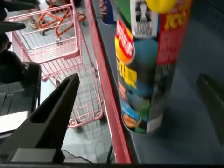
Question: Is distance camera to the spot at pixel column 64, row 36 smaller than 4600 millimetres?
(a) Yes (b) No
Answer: (a) Yes

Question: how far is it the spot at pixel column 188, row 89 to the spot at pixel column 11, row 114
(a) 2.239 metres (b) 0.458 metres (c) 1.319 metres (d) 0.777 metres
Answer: (b) 0.458 metres

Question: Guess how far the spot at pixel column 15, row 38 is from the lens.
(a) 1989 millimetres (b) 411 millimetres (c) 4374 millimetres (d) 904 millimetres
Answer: (d) 904 millimetres

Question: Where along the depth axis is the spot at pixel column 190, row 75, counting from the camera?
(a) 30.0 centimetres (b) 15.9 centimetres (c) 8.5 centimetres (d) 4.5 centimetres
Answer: (a) 30.0 centimetres

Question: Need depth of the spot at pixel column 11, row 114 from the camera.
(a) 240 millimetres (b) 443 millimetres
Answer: (b) 443 millimetres

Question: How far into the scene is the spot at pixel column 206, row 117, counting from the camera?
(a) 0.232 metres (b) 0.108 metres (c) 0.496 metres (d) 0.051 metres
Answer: (a) 0.232 metres

